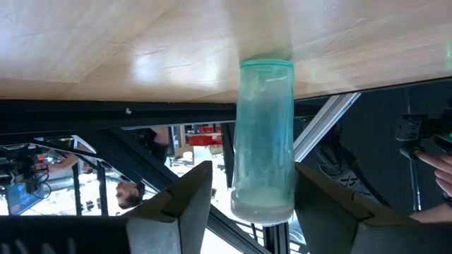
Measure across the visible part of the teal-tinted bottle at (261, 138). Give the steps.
Real size ≈ 2.3 cm
Edges: (234, 138), (292, 138)
Size in pixels = 292 − 234 = 58 px
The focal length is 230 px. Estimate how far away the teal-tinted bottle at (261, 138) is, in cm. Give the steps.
Depth = focal length × real size / size in pixels = 230 × 2.3 / 58 = 9.1 cm
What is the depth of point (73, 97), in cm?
13.7
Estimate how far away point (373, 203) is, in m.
0.063
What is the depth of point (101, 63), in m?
0.072
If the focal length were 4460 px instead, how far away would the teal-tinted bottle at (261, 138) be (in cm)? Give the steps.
Depth = focal length × real size / size in pixels = 4460 × 2.3 / 58 = 176.9 cm
